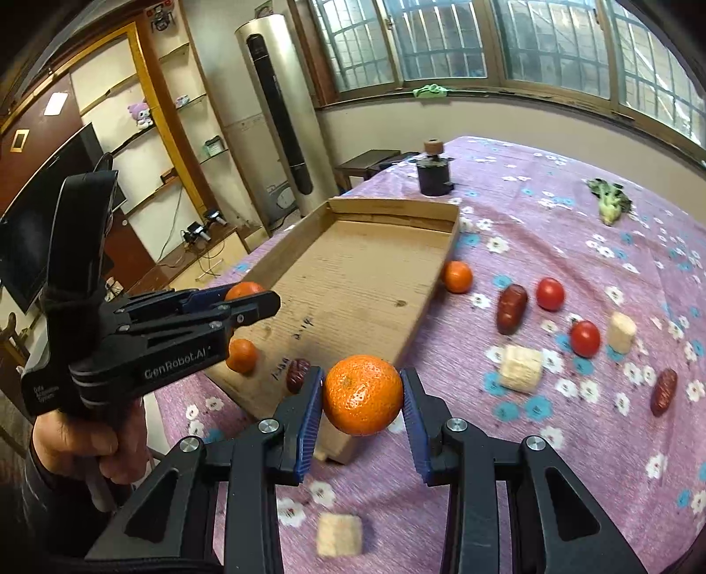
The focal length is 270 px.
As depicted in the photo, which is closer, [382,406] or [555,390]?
[382,406]

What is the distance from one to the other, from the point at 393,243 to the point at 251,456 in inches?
12.19

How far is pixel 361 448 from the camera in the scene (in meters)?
0.179

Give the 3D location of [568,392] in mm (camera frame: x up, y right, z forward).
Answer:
(-70, 166, 161)

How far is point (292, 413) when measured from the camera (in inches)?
3.41

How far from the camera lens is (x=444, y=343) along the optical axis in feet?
0.741

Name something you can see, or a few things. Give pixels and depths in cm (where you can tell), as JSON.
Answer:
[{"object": "pale chunk", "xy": [339, 534], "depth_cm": 12.1}, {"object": "date", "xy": [298, 375]}]

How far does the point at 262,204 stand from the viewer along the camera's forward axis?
2.050m

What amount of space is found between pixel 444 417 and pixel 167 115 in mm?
2132

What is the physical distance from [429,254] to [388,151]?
158.6cm

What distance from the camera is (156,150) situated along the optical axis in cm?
127.2

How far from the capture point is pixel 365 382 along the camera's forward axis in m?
0.105

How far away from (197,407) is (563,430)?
1.060 ft

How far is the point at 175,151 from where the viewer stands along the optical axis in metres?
1.331

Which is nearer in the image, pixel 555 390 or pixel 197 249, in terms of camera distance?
pixel 555 390

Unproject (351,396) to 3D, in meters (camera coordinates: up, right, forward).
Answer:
(-0.036, -0.003, 0.102)

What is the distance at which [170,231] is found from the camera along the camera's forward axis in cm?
164.4

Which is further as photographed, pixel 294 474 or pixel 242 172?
pixel 242 172
